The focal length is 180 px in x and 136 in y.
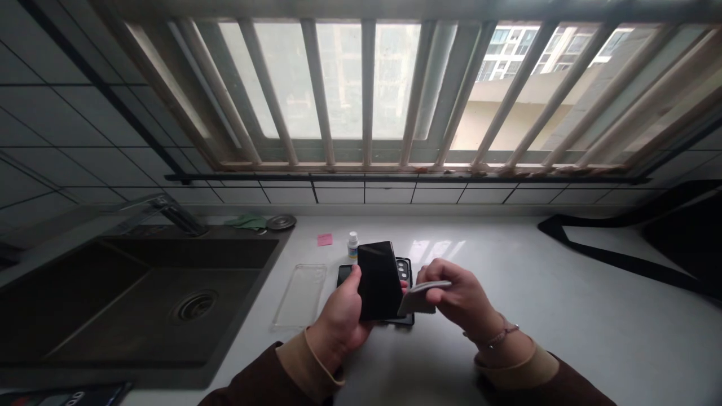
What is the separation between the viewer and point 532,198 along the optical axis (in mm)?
588

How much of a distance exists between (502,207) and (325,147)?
1.936 feet

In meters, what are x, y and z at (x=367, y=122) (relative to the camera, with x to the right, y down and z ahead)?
(0.002, -0.247, 0.413)

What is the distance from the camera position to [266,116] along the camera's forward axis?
5.386 m

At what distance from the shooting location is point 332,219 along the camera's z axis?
0.592 m

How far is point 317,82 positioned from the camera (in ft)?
1.199

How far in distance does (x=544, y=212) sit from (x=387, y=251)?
599mm

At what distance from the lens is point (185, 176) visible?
49.6 centimetres

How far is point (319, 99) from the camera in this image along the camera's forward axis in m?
0.384

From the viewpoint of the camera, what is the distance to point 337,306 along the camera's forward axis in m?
0.257

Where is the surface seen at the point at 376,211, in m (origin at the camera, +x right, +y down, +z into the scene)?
(0.033, 0.031, 0.574)

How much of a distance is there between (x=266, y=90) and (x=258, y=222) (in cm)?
43.8

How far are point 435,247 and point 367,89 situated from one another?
20.67 inches

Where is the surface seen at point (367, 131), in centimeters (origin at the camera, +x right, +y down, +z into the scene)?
(0.3, -22.8, 42.9)

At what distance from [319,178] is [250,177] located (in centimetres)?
19.2

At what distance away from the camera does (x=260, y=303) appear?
0.348 m

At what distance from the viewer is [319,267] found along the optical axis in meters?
0.422

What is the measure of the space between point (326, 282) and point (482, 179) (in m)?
0.541
